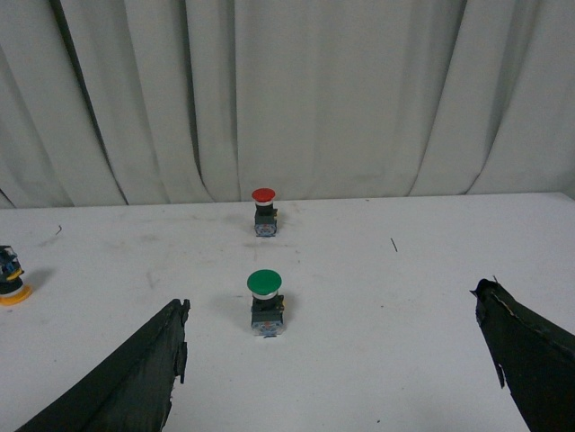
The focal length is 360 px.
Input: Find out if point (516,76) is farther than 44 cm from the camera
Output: Yes
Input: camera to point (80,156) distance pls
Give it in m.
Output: About 0.638 m
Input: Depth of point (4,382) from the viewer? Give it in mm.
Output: About 383 mm
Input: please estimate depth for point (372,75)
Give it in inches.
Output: About 22.2 in
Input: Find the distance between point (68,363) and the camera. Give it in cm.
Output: About 40.2 cm
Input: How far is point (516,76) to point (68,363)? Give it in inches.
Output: About 29.7 in
